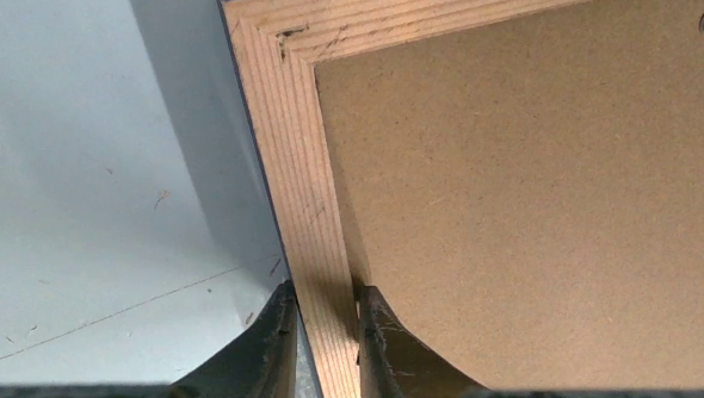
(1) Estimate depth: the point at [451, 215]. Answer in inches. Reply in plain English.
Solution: Looks like 5.9 inches.
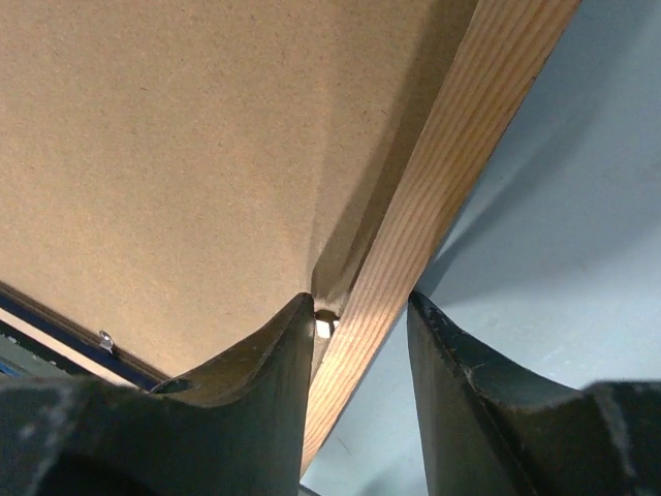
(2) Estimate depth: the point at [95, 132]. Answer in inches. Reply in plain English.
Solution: Looks like 6.0 inches.
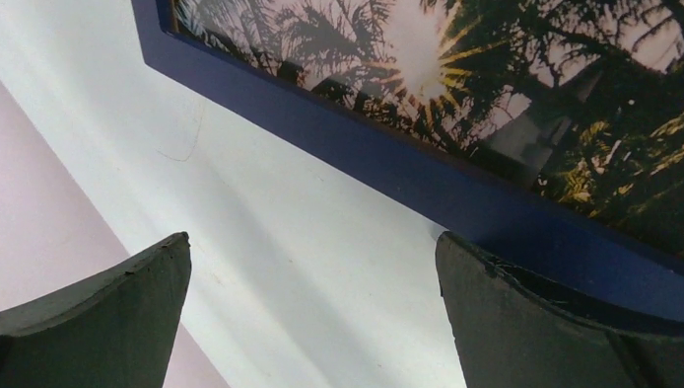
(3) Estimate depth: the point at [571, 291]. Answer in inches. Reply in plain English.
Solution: Looks like 3.7 inches.
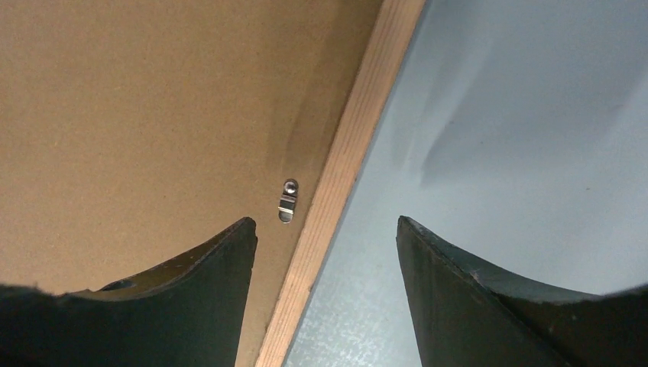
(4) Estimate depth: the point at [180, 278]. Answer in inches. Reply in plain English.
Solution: Looks like 3.1 inches.
